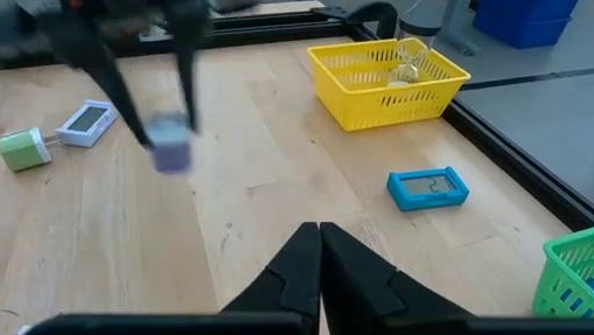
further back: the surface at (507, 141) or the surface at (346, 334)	The surface at (507, 141)
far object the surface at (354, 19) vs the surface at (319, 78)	The surface at (354, 19)
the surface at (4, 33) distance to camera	203 mm
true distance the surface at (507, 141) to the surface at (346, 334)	379 mm
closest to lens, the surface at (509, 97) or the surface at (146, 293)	The surface at (146, 293)
